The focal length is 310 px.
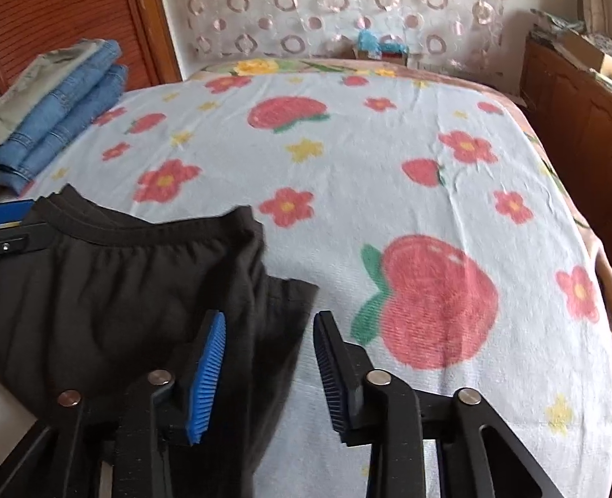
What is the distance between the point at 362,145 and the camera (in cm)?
23.6

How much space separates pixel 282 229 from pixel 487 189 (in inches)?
5.92

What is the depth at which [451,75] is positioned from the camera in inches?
60.82

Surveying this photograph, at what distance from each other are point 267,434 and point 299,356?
3.8 cm

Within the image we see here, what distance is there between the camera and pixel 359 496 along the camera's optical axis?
0.302 feet

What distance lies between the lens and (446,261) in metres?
0.162

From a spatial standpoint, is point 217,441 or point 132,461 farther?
point 217,441

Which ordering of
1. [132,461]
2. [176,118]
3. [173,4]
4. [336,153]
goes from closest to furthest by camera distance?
1. [132,461]
2. [336,153]
3. [176,118]
4. [173,4]

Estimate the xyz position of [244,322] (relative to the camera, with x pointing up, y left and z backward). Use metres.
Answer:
(-0.032, 0.026, -0.133)

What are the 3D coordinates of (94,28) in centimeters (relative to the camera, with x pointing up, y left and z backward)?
(72.3, 65.9, -64.7)

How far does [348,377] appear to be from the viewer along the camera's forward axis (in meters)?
0.081

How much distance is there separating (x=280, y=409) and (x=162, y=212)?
15.4 cm

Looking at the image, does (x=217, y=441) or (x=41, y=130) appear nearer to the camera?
(x=217, y=441)

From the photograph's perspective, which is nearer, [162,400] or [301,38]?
[162,400]

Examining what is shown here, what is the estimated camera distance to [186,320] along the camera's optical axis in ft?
0.455

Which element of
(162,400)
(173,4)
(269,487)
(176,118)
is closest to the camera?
(162,400)

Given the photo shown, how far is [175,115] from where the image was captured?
305 mm

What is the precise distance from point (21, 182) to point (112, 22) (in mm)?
906

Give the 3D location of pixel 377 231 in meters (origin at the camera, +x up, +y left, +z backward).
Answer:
(0.010, -0.041, -0.178)

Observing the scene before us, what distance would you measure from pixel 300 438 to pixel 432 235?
12.9cm

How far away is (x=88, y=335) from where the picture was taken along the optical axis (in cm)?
13.1

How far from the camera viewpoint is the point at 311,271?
6.43 inches
